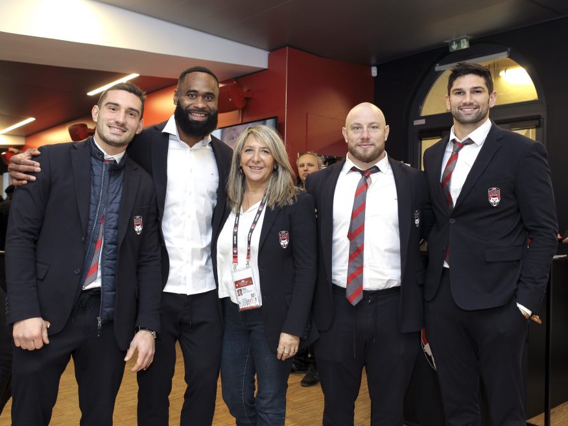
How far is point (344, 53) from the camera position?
256 inches

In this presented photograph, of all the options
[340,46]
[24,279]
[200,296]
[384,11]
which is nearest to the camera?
[24,279]

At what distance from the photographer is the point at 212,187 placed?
2.48 metres

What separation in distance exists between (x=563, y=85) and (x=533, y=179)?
382 cm

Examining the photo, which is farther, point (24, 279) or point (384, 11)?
point (384, 11)

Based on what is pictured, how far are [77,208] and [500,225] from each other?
1824mm

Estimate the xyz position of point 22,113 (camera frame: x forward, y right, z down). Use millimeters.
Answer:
(11266, -5929, -2263)

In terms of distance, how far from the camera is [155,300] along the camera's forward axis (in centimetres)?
221

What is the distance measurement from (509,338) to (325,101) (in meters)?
4.93

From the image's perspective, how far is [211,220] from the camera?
97.0 inches

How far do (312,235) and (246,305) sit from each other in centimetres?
43

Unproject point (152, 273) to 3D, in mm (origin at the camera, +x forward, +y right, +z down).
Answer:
(2220, -586, 269)

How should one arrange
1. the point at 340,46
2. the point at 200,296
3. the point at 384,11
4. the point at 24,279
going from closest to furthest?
the point at 24,279
the point at 200,296
the point at 384,11
the point at 340,46

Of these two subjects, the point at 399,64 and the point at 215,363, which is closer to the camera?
the point at 215,363

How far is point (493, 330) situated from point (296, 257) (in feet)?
3.05

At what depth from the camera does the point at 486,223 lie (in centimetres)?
223

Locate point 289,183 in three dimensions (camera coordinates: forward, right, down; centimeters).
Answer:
(236, 3, -14)

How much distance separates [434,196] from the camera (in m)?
2.41

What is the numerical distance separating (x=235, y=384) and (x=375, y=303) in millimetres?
757

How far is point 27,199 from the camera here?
1.97 meters

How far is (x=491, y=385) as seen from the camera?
2.25m

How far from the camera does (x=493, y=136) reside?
7.56 feet

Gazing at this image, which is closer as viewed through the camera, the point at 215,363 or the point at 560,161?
the point at 215,363
